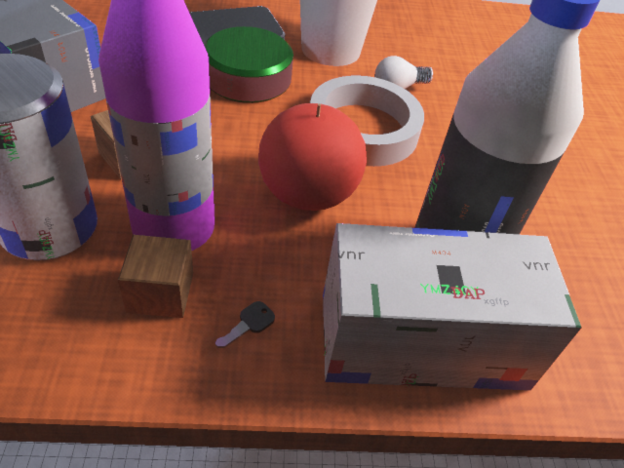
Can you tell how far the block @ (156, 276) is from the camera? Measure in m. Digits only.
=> 0.347
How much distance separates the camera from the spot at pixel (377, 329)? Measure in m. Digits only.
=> 0.308
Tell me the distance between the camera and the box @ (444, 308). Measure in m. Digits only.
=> 0.306
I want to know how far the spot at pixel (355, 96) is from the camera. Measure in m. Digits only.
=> 0.543
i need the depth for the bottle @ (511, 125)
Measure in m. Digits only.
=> 0.304
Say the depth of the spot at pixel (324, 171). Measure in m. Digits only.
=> 0.398
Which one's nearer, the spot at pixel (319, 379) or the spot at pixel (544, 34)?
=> spot at pixel (544, 34)
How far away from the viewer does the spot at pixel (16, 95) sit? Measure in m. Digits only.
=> 0.315
